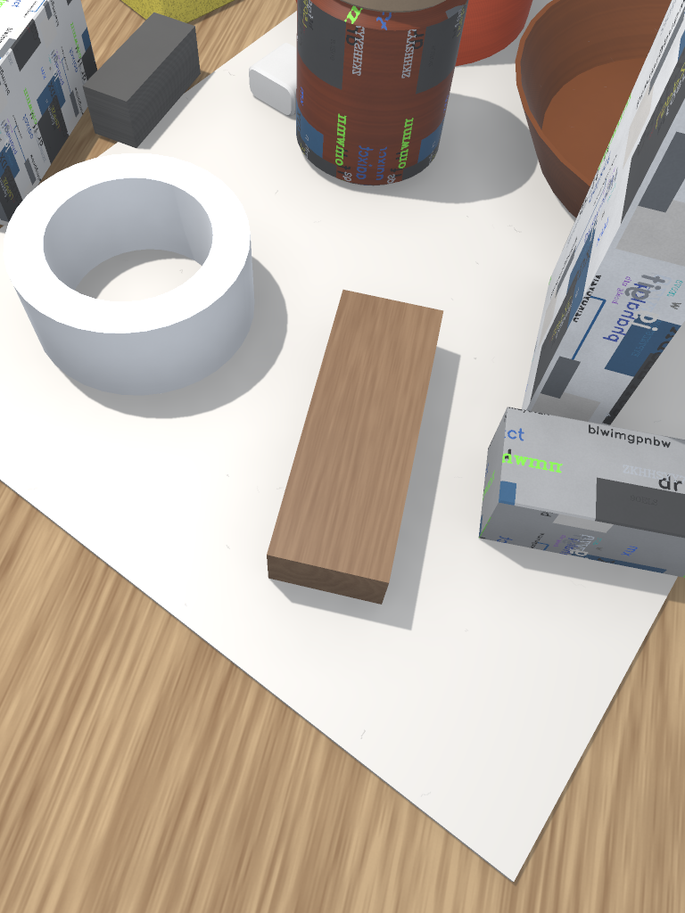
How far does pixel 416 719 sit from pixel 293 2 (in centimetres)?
47.8

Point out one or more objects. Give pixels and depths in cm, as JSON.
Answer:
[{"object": "block", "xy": [143, 79], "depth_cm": 42.9}]

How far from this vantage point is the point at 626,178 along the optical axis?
269 mm

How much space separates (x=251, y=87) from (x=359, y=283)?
15.9 cm

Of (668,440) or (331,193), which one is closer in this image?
(668,440)

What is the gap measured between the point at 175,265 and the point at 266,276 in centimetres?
4.9

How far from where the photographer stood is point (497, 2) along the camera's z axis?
47.2 cm

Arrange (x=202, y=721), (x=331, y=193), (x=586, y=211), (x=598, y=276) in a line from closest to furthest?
(x=598, y=276) < (x=202, y=721) < (x=586, y=211) < (x=331, y=193)

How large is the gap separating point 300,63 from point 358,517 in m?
0.249

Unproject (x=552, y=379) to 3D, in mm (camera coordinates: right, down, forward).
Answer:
(91, -33, 333)

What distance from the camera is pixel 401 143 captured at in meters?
0.415

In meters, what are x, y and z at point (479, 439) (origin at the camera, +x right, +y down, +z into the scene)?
(0.065, -0.008, 0.367)

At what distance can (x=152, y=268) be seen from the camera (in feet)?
1.327

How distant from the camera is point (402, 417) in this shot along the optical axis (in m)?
0.337

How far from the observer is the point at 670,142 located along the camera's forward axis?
0.226 meters

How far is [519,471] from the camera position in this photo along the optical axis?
0.315m

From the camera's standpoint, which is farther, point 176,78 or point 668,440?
point 176,78

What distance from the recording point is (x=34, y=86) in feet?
1.315
